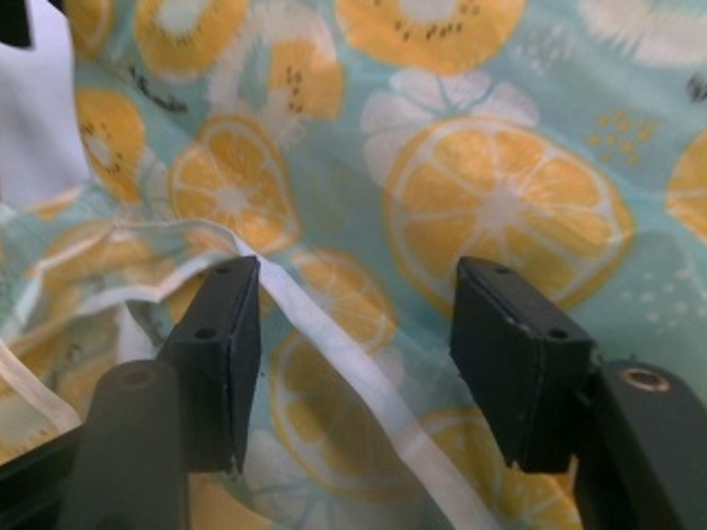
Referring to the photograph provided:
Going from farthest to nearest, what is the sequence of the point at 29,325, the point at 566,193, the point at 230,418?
the point at 29,325 > the point at 566,193 > the point at 230,418

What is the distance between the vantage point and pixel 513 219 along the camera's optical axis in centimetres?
10.3

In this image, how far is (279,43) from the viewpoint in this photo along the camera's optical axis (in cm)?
14.5

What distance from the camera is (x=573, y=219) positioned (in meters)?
0.12

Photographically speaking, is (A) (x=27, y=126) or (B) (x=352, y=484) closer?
(B) (x=352, y=484)

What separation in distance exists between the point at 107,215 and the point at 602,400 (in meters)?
0.16

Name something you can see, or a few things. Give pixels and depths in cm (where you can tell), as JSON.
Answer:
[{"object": "cloth", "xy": [498, 199], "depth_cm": 11.4}, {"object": "white cord", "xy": [334, 341]}]

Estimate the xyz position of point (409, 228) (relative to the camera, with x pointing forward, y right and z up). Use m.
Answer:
(0.132, 0.015, 0.010)

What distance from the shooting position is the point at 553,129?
13.2 cm

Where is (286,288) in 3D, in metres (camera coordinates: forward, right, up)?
(0.127, -0.018, -0.006)

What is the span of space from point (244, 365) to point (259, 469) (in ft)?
0.20

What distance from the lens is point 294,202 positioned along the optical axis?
0.15 metres

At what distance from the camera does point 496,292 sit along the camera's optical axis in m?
0.09

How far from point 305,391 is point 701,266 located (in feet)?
0.32

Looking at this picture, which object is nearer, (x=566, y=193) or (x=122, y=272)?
(x=566, y=193)

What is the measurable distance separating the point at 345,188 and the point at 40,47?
0.995ft

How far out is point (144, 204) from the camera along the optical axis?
0.534 ft

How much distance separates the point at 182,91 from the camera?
158mm
